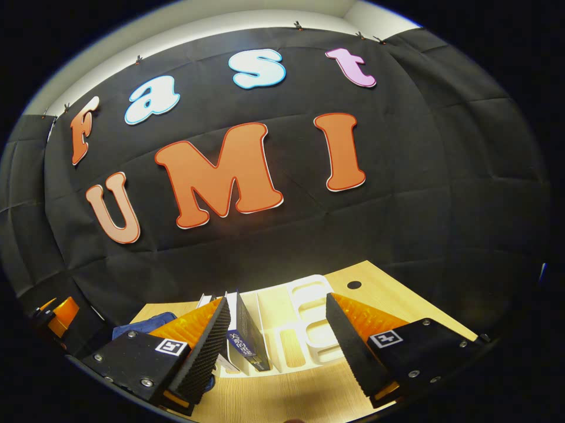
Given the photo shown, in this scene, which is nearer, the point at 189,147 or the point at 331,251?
the point at 189,147

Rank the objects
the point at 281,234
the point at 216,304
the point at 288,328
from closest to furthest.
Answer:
1. the point at 216,304
2. the point at 288,328
3. the point at 281,234

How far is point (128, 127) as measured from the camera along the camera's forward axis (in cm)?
43.2

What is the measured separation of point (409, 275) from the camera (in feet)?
2.42

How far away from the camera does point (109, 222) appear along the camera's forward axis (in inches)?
19.80

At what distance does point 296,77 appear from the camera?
1.660 feet

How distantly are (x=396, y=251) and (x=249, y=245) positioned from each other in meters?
0.66

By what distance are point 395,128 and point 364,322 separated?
0.82m

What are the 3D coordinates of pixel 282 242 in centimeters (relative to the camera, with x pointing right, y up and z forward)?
(0.2, -12.1, 64.8)

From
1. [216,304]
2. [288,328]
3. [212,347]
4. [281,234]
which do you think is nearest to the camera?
[212,347]

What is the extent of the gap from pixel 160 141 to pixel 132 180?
18.7 cm

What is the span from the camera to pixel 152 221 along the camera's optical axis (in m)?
0.55

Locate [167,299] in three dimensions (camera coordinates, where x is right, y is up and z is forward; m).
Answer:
(-0.510, -0.449, 0.646)

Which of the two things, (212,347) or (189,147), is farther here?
(189,147)

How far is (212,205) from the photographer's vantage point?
567 millimetres

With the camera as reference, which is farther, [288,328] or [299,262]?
[299,262]

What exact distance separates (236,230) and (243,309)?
0.997 ft

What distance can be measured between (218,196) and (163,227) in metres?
0.25

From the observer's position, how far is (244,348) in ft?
0.89

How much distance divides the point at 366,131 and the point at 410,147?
23.2 centimetres

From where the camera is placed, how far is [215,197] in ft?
1.85

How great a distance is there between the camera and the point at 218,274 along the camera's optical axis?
642mm

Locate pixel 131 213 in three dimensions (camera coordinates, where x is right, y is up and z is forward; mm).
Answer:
(-540, -4, 522)
